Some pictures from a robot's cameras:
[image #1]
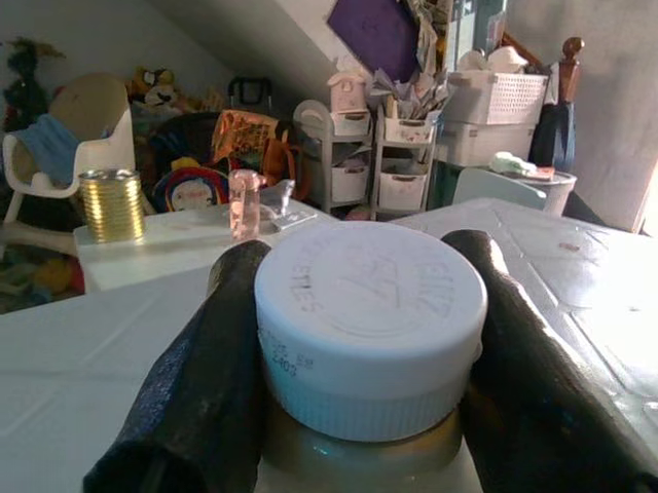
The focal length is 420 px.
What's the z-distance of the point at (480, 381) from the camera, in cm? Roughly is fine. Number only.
7
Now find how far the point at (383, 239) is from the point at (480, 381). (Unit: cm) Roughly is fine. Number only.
3
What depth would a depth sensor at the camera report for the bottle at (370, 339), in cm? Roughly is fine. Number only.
6
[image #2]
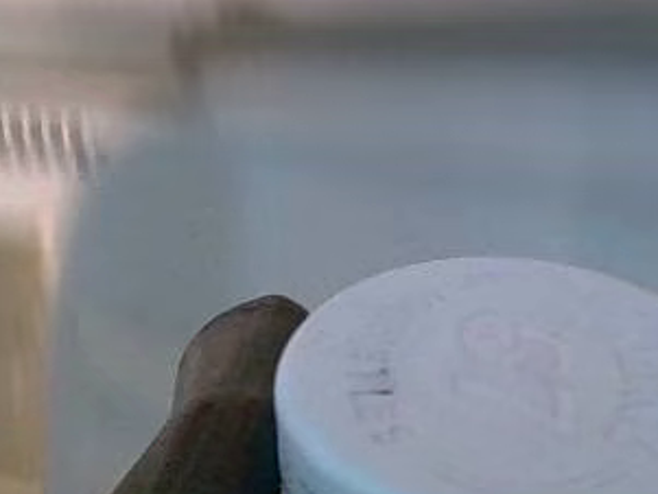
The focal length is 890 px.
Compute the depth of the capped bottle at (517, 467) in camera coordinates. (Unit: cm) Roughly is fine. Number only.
6
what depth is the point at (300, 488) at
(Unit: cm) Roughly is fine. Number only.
6
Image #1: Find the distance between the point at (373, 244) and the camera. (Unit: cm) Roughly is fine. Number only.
7
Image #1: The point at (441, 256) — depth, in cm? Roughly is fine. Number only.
7
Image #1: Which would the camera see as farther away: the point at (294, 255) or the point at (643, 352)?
point at (643, 352)
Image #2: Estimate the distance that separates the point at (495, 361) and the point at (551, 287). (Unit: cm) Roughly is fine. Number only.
1
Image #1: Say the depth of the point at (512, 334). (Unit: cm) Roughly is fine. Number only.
6
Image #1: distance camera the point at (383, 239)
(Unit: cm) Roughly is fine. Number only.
7
